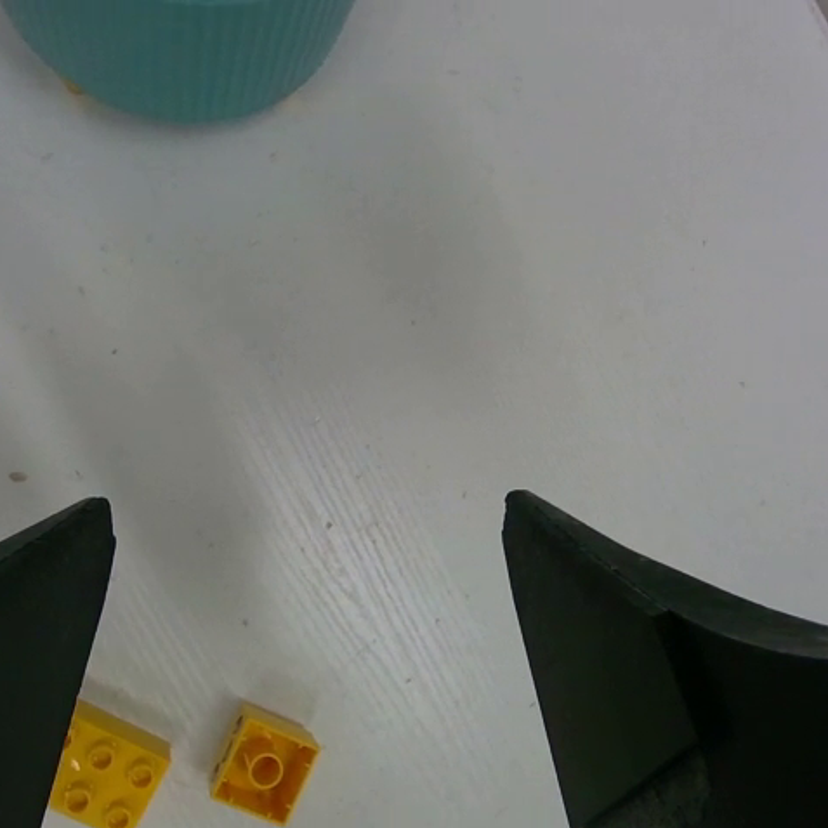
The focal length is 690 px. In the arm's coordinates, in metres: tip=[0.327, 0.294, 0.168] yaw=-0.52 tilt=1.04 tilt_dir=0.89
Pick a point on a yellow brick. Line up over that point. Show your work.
Yellow brick: at (268, 755)
Spot straight below the gripper: (233, 517)
Gap right in the picture: about 0.011 m
Gap up in the picture: about -0.090 m
Picture right, in the arm's axes = (cos(yaw), sin(yaw)) = (cos(-0.52), sin(-0.52)) = (0.868, -0.497)
Picture up, in the arm's axes = (-sin(yaw), cos(yaw)) = (0.497, 0.868)
Move = gap right * picture right + gap up * picture up = 0.011 * (0.868, -0.497) + (-0.090) * (0.497, 0.868) = (-0.035, -0.084) m
Goal = tip + move = (0.327, 0.294) + (-0.035, -0.084) = (0.292, 0.210) m
Length of the move = sqrt((-0.035)^2 + (-0.084)^2) = 0.091 m
Lined up to begin with (within 0.02 m)? 0.091 >= 0.02, so no
